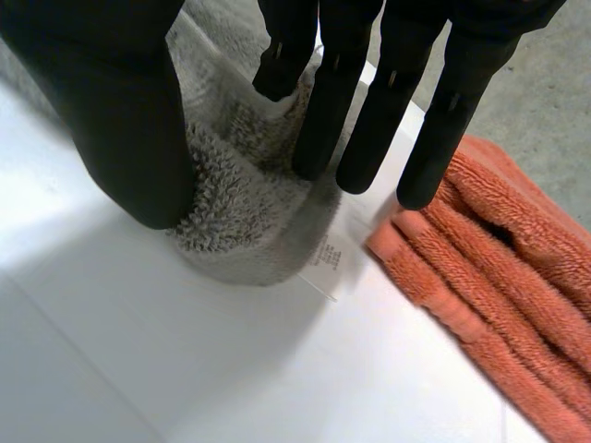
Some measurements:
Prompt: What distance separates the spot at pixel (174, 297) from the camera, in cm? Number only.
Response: 11.9

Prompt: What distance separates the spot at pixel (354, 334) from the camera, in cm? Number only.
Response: 15.3

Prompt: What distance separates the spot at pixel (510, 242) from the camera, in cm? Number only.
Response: 17.1

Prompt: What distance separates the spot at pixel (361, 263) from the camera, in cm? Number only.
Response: 18.6

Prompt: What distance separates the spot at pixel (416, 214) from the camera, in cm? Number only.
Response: 18.5

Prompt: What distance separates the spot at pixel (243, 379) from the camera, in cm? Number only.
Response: 11.6

